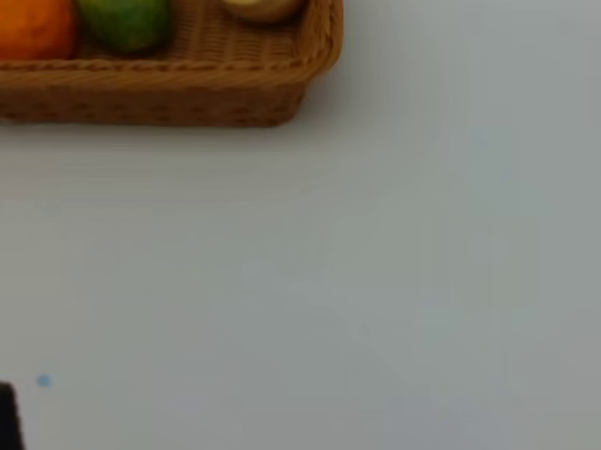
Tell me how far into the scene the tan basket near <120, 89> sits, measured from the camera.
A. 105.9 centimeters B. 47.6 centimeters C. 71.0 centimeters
B
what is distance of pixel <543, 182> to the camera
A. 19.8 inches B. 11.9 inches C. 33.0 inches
A
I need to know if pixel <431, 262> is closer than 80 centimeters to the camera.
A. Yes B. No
A
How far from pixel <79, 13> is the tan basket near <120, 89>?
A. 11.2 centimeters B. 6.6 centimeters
A
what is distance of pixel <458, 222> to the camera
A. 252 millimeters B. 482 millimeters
B
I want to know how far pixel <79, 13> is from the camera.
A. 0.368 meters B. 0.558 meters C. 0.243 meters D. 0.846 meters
B
